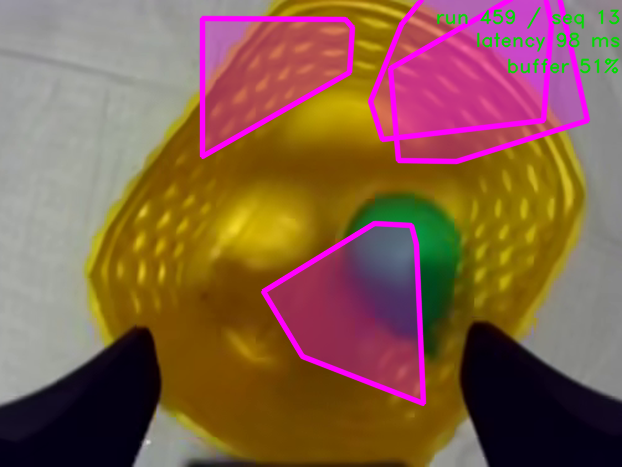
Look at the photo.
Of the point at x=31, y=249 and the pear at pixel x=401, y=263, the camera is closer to the pear at pixel x=401, y=263.
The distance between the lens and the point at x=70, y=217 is 11.2 inches.
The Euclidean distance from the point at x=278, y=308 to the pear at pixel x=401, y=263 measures 3.4 inches.
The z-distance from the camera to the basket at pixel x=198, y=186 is 9.3 inches.
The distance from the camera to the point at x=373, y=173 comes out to 11.6 inches.
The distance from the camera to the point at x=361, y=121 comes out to 11.5 inches.
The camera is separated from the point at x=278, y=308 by 11.2 inches.
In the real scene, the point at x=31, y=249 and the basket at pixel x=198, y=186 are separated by 5.6 inches, point to point.
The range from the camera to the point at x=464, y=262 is 10.7 inches.
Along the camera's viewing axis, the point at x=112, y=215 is 7.3 inches out.
